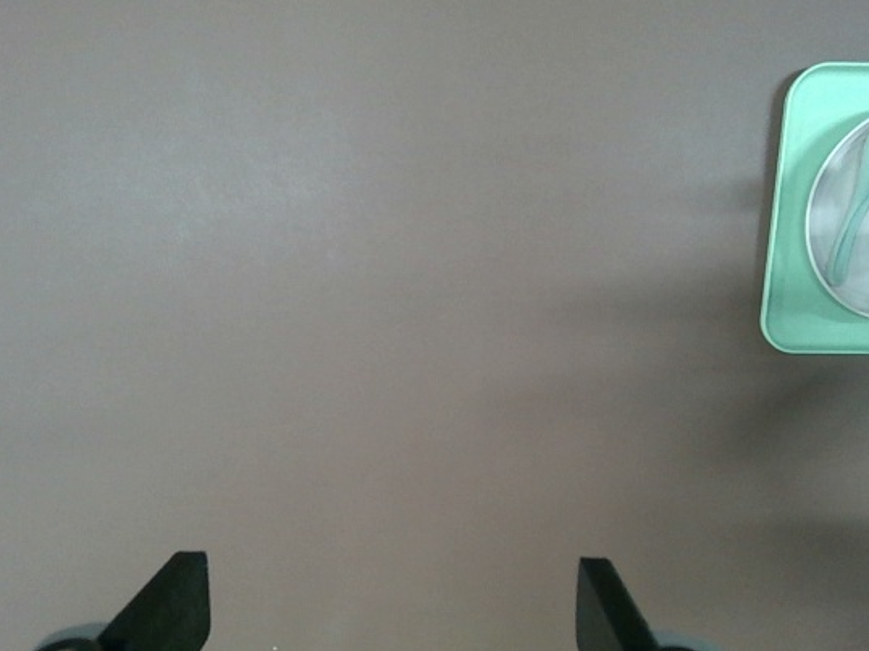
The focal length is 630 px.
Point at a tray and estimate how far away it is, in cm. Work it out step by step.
Location: (782, 204)
Opposite edges: (852, 63), (852, 354)
Size in the image = 354 - 63 = 291 px
Actual size: about 27.0 cm
Depth = focal length * actual size / size in the image = 630 * 27.0 / 291 = 58.5 cm
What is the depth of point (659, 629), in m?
0.673
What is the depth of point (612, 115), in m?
0.576
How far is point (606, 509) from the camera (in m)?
0.649
